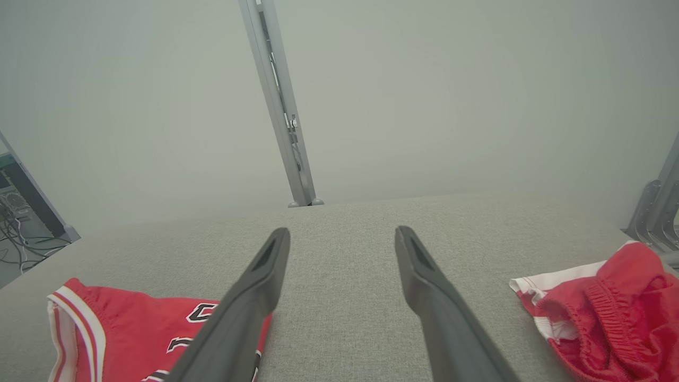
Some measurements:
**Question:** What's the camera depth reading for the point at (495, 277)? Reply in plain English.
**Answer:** 29.2 cm, roughly.

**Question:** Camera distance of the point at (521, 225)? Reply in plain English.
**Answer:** Maybe 37.4 cm.

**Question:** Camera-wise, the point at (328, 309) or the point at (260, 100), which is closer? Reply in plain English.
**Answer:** the point at (328, 309)

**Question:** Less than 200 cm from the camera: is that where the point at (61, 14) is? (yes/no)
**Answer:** yes

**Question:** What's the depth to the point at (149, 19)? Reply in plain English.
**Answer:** Its depth is about 63.0 cm.

